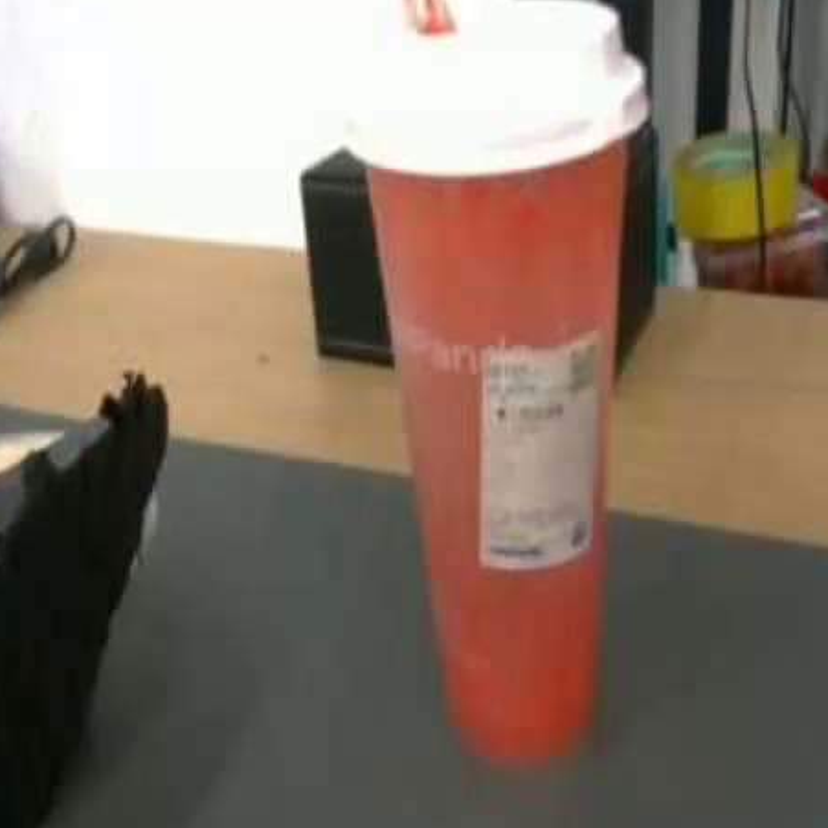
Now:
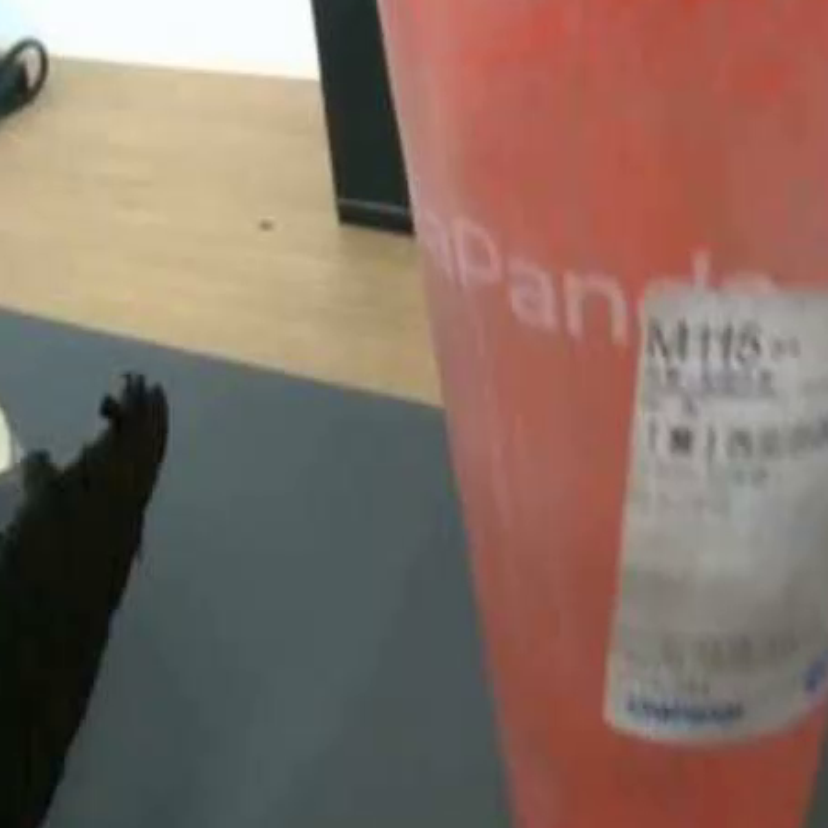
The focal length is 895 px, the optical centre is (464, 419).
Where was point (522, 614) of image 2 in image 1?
[443, 513]
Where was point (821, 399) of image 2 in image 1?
[555, 395]
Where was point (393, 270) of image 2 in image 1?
[364, 389]
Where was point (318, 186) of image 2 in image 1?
[303, 330]
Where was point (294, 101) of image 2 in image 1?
[281, 266]
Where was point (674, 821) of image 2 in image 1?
[517, 617]
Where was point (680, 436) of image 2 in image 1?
[500, 412]
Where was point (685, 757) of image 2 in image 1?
[519, 576]
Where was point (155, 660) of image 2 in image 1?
[217, 622]
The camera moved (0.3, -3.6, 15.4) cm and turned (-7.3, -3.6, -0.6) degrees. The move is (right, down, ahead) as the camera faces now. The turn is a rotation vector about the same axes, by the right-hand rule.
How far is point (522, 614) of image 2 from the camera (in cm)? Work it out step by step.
Same point in image 1: (443, 513)
Lens distortion: small, but non-square pixels can throw off triangulation
Depth ≈ 13.1 cm
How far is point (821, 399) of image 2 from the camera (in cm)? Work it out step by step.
Same point in image 1: (555, 395)
Lens distortion: small
Without the rotation = (555, 395) rotated by (7.3, 3.6, 0.6) degrees = (615, 280)
Shift in x = 615 − 821 = -206 px
Pixels from centre = 615 − 464 = 151 px
Depth = (focal length × move right − pixels from centre × move ahead) / shift = (895 × 0.3 − 151 × 15.4) / (-206) = (268.5 − 2325.4) / (-206) = -2056.9 / (-206) = 10.0 cm
